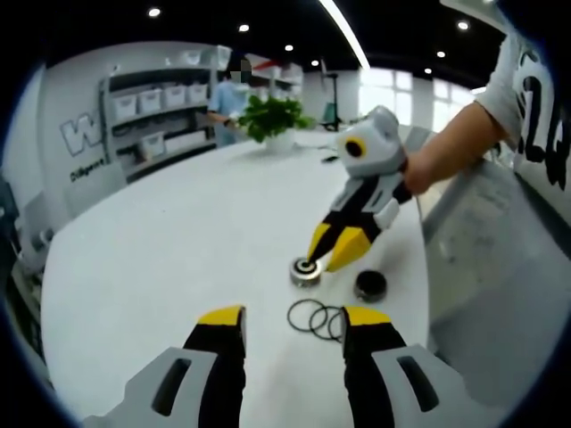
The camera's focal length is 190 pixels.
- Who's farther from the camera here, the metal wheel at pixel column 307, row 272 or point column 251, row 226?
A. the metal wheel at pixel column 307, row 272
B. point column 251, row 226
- B
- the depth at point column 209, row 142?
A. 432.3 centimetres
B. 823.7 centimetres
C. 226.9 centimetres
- C
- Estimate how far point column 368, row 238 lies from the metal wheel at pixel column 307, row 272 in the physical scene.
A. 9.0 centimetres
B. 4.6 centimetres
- A
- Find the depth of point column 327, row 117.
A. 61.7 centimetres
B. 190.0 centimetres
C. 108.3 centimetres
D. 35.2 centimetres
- B
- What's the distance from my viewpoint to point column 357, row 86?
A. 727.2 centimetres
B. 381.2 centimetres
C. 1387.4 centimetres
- B
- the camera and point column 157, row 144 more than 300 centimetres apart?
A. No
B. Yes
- A
